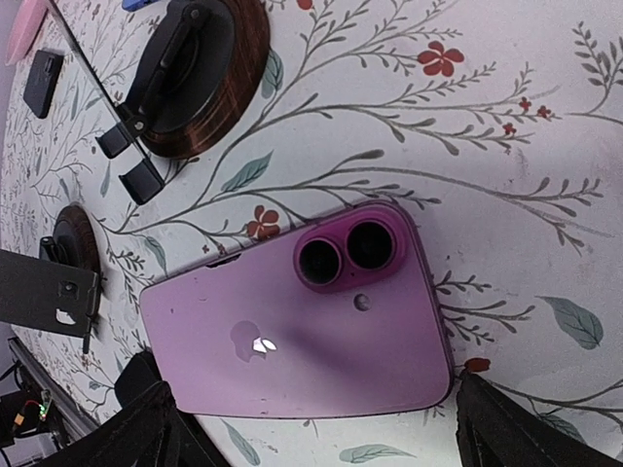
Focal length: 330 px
The spot at pixel 276,286 has a depth from the camera of 11.7 cm.
The spot at pixel 203,395 and the spot at pixel 561,107 are 18.5 cm apart.
The camera is separated from the spot at pixel 287,322 by 11.6 cm.
The spot at pixel 319,353 sits 11.1 cm from the camera.
The vector from the spot at pixel 215,325 to the spot at pixel 276,286 has a length of 3.9 cm.
In this photo, of the spot at pixel 203,395 and the spot at pixel 424,444, the one closer to the camera is the spot at pixel 424,444.
The direct distance between the spot at pixel 319,353 and the spot at pixel 424,444 works out to 5.4 cm.
